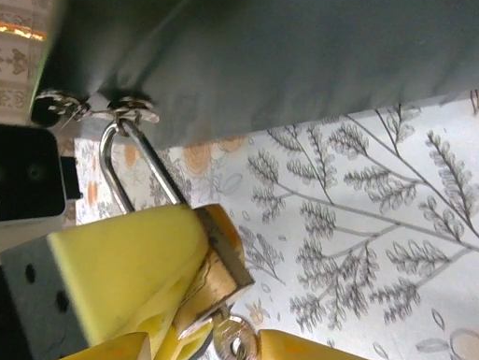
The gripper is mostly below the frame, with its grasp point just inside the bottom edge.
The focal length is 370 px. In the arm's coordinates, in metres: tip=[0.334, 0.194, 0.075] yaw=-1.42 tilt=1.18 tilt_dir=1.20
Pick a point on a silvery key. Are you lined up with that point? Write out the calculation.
Silvery key: at (233, 344)
Where the gripper would land, going straight down: (372, 318)
Error right in the picture: about 0.001 m
Error up in the picture: about 0.001 m
Picture right, in the arm's axes = (cos(yaw), sin(yaw)) = (cos(-1.42), sin(-1.42)) = (0.150, -0.989)
Picture up, in the arm's axes = (-sin(yaw), cos(yaw)) = (0.989, 0.150)
Move = error right * picture right + error up * picture up = 0.001 * (0.150, -0.989) + 0.001 * (0.989, 0.150) = (0.001, -0.001) m
New position = tip + move = (0.334, 0.194) + (0.001, -0.001) = (0.335, 0.193) m
Distance to move = sqrt(0.001^2 + (-0.001)^2) = 0.001 m
Lined up (within 0.02 m)? 0.001 < 0.02, so yes
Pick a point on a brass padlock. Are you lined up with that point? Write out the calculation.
Brass padlock: at (219, 257)
Where the gripper would land, going straight down: (372, 318)
Error right in the picture: about 0.002 m
Error up in the picture: about 0.024 m
Picture right, in the arm's axes = (cos(yaw), sin(yaw)) = (cos(-1.42), sin(-1.42)) = (0.150, -0.989)
Picture up, in the arm's axes = (-sin(yaw), cos(yaw)) = (0.989, 0.150)
Move = error right * picture right + error up * picture up = 0.002 * (0.150, -0.989) + 0.024 * (0.989, 0.150) = (0.024, 0.002) m
New position = tip + move = (0.334, 0.194) + (0.024, 0.002) = (0.358, 0.196) m
Distance to move = sqrt(0.024^2 + 0.002^2) = 0.024 m
Lined up (within 0.02 m)? 0.024 >= 0.02, so no
